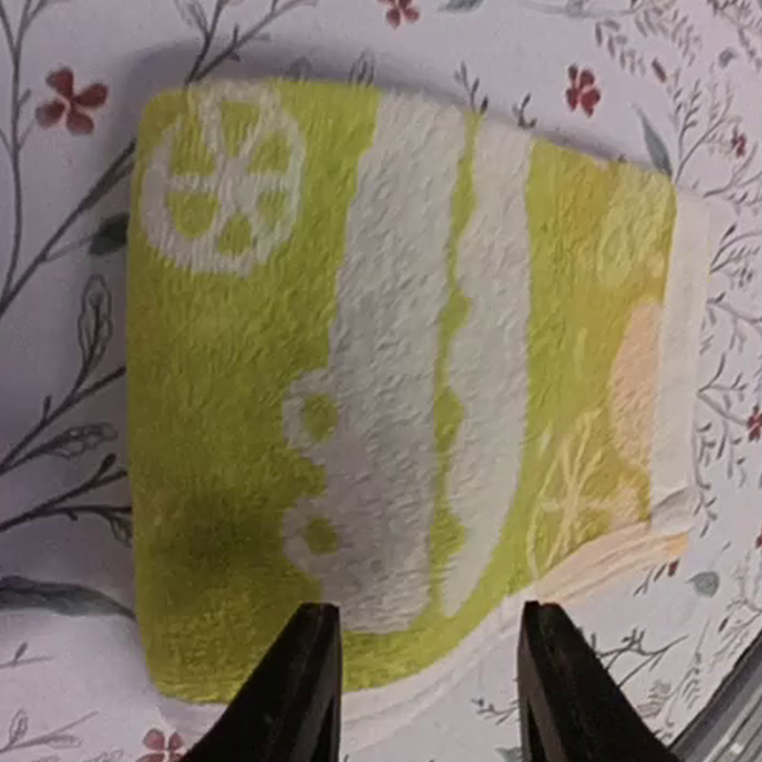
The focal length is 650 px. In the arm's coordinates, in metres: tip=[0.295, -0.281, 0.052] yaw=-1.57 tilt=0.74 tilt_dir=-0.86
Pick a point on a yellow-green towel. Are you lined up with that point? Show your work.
Yellow-green towel: pixel (416, 317)
Where the gripper would land if lowered straight down: (376, 594)
Offset right in the image ≈ 0.010 m
Offset up in the image ≈ 0.049 m
Image right, in the arm's axes = (cos(yaw), sin(yaw)) = (cos(-1.57), sin(-1.57)) = (0.001, -1.000)
Image up, in the arm's axes = (-sin(yaw), cos(yaw)) = (1.000, 0.001)
Move = offset right * image right + offset up * image up = 0.010 * (0.001, -1.000) + 0.049 * (1.000, 0.001) = (0.049, -0.010) m
Goal = tip + move = (0.295, -0.281) + (0.049, -0.010) = (0.344, -0.291) m
Length of the move = sqrt(0.049^2 + (-0.010)^2) = 0.050 m
Lined up (within 0.02 m)? 0.050 >= 0.02, so no
